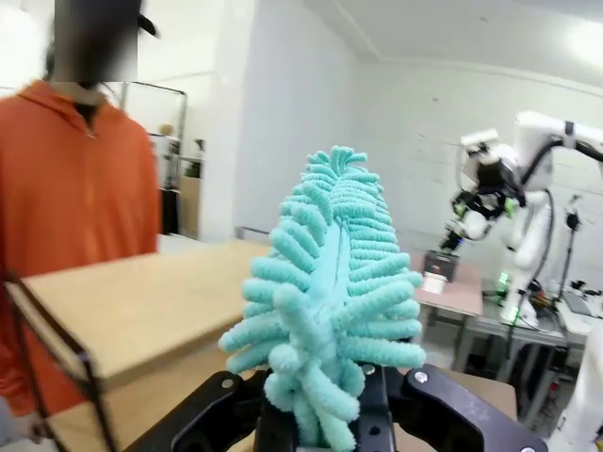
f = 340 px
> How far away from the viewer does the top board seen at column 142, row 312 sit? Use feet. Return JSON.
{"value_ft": 0.8}
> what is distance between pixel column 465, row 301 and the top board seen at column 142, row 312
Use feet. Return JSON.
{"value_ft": 5.7}
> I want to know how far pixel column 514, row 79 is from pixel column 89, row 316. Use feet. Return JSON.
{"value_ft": 12.1}
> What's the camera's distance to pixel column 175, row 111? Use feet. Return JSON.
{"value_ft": 13.4}
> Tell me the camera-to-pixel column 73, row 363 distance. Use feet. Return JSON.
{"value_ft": 0.6}
